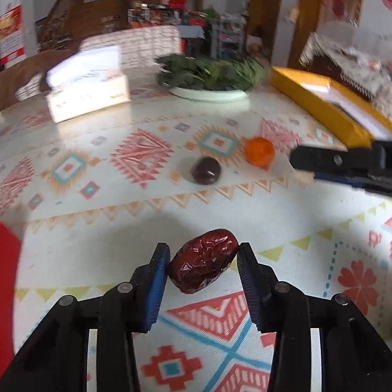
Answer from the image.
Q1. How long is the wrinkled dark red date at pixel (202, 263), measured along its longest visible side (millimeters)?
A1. Roughly 44 millimeters at its longest.

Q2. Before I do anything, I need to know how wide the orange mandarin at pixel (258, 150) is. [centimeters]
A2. 3.4 centimeters

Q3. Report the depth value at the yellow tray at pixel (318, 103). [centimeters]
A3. Roughly 30.4 centimeters.

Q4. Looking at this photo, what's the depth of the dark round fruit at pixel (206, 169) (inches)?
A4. Estimated at 7.0 inches.

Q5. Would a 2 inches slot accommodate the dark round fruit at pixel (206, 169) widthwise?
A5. yep

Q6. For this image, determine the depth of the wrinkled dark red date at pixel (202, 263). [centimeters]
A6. The camera is 10.4 centimeters from the wrinkled dark red date at pixel (202, 263).

